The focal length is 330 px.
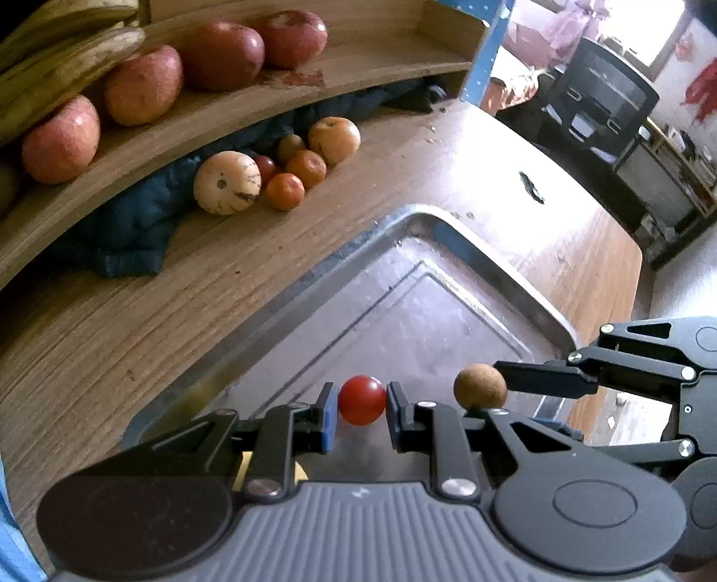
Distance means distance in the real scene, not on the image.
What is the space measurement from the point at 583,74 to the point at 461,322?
65.97 inches

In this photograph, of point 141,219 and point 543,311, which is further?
point 543,311

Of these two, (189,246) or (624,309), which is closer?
(189,246)

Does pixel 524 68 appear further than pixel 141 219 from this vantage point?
Yes

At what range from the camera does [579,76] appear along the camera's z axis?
1022 millimetres

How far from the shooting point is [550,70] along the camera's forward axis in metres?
1.415

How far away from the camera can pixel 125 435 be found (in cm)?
14.2

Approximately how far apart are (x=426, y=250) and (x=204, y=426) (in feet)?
0.693

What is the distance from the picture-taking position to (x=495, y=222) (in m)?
0.291

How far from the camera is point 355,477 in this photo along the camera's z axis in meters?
0.172

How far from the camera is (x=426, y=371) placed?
0.692 feet

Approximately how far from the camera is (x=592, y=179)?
1.323 metres

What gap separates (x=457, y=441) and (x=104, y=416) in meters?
0.204

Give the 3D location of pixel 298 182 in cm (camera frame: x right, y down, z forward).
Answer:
(-4.9, -9.6, 23.8)

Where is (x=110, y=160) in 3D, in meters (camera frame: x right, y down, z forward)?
(-0.172, -0.101, 0.162)

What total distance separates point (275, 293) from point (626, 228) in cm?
223.2

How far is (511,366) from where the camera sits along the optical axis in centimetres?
15.8

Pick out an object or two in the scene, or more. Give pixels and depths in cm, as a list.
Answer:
- small red cherry tomato [362, 400]: 15.4 cm
- brown fruit [480, 387]: 14.9 cm
- metal tray [448, 224]: 25.8 cm
